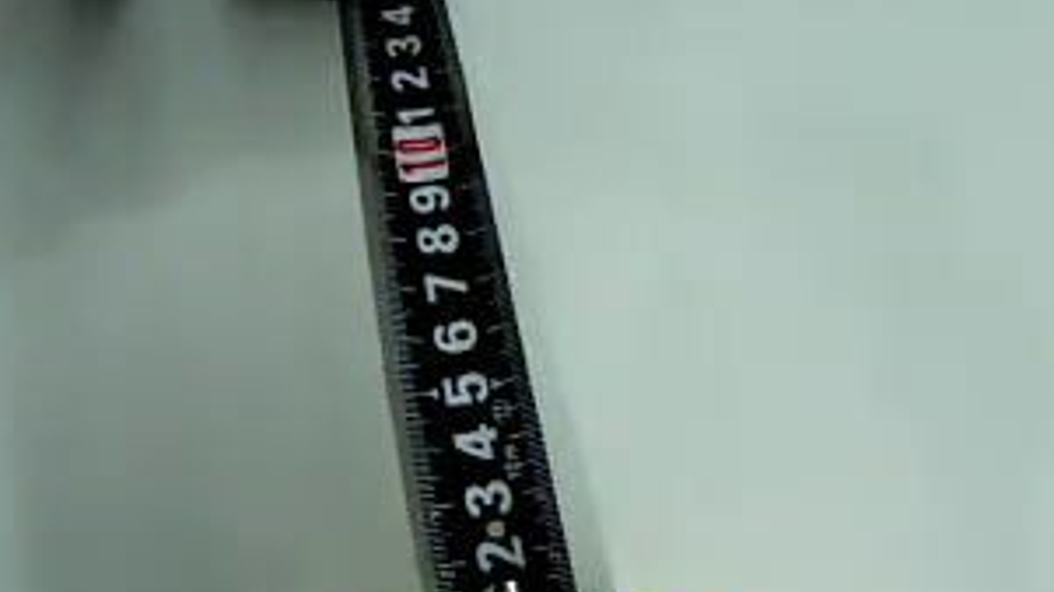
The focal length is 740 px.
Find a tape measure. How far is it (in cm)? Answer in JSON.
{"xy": [467, 415], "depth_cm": 11.8}
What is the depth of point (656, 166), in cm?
15.9
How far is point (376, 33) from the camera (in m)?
0.158
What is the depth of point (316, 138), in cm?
16.7
